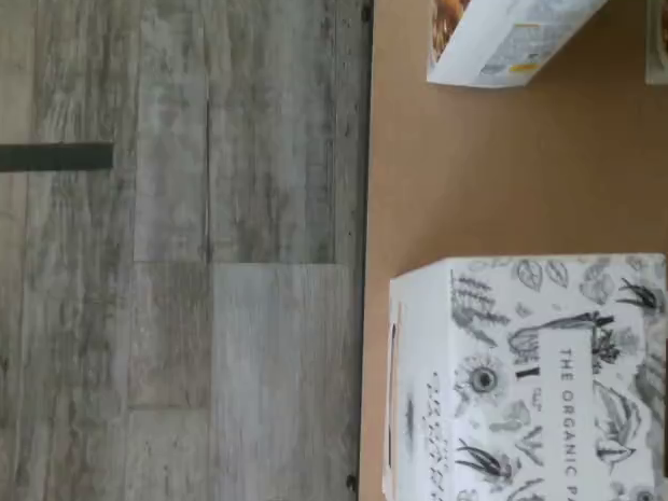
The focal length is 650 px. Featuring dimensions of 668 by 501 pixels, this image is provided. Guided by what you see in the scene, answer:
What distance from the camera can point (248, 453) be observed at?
433mm

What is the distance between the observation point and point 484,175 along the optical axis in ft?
1.24

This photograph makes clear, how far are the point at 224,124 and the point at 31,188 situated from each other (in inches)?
5.37

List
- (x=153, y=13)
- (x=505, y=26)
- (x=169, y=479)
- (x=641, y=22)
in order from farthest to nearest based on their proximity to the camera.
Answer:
(x=153, y=13), (x=169, y=479), (x=641, y=22), (x=505, y=26)

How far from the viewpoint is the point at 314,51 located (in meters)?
0.46

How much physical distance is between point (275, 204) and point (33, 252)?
0.539 feet

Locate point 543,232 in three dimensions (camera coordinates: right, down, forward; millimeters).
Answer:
(121, -11, 374)

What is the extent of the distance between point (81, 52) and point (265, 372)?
9.97 inches

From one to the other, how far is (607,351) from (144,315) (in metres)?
0.33

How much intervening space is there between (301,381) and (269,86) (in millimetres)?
205

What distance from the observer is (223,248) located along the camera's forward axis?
445mm

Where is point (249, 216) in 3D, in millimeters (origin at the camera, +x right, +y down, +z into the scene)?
(-58, -24, 448)

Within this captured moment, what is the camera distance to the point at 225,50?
1.500ft

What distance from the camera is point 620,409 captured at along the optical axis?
0.18m

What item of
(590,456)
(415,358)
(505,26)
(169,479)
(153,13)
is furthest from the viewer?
(153,13)

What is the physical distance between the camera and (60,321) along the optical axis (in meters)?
0.44

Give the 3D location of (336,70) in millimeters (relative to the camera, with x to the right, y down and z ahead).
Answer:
(2, -126, 458)

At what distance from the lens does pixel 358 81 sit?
457 millimetres

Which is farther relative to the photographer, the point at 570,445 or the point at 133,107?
the point at 133,107

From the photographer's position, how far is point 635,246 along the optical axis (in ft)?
1.23

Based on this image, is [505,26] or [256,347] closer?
[505,26]

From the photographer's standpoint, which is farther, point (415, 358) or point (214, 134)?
point (214, 134)

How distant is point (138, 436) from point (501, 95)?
31.6cm
